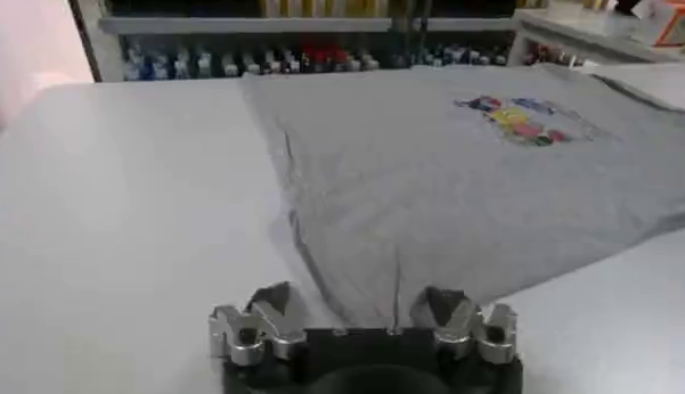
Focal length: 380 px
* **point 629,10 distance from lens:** 53.6 inches
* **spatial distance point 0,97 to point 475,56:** 78.3 inches
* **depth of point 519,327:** 8.7 inches
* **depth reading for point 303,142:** 15.4 inches
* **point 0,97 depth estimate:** 62.3 inches
